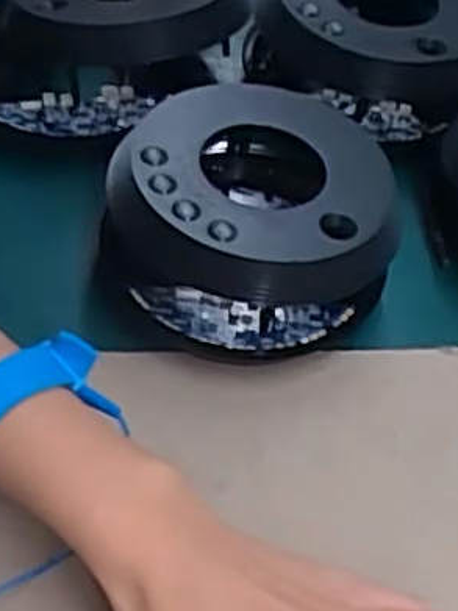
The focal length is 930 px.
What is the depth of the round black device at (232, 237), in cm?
42.0
